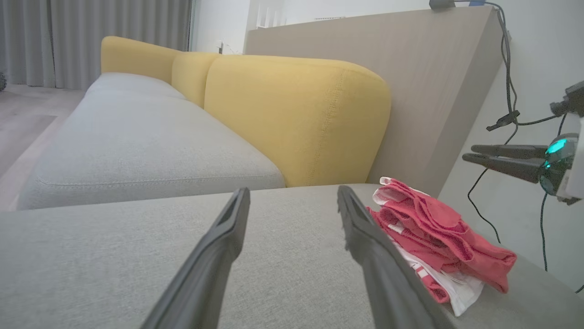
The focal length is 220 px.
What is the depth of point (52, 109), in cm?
169.8
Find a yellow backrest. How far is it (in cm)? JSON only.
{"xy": [305, 105], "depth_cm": 64.7}
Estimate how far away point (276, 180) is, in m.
0.654
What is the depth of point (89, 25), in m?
2.359
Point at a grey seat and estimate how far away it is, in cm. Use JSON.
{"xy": [92, 257], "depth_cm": 20.2}
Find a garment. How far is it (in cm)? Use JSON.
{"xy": [429, 229], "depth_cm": 26.4}
